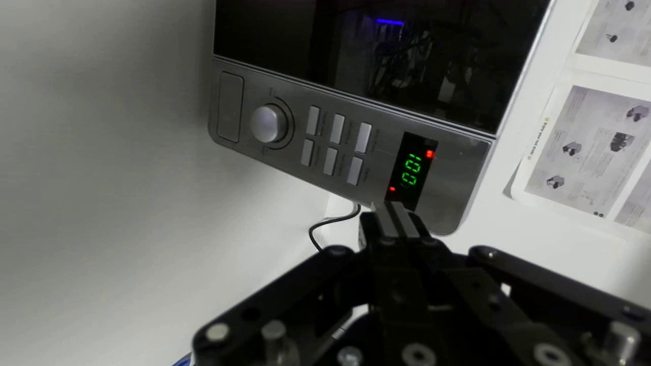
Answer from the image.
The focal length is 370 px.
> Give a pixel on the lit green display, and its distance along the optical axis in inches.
<412, 170>, 10.5 inches
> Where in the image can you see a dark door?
<376, 56>
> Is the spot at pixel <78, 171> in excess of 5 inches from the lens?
Yes
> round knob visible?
Yes
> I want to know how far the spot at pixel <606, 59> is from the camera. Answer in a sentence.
It's roughly 19.8 inches from the lens.
